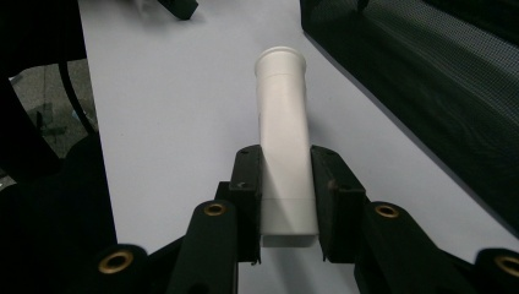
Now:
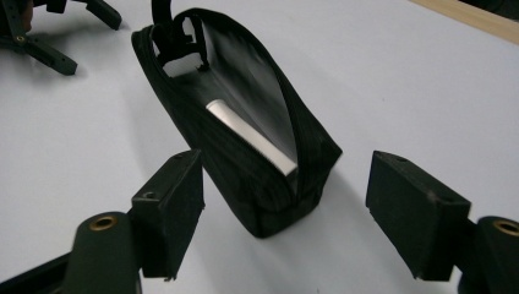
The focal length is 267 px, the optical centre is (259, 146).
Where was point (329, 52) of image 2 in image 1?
out of view
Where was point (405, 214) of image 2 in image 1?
on the gripper
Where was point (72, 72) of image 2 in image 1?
[188, 17]
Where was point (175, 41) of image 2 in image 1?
out of view
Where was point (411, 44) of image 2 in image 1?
out of view
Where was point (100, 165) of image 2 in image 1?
[249, 123]
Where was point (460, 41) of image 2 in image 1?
out of view
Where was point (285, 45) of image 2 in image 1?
out of view
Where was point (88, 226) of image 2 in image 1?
on the gripper
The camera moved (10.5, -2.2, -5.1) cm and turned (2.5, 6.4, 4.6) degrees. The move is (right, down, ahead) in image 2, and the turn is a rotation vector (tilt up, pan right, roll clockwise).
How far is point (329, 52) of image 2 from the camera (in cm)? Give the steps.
Same point in image 1: out of view, so can't triangulate
Estimated depth ≈ 29.8 cm
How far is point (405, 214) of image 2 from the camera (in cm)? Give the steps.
Same point in image 1: it moves with the camera, so can't triangulate
Estimated depth ≈ 7.9 cm
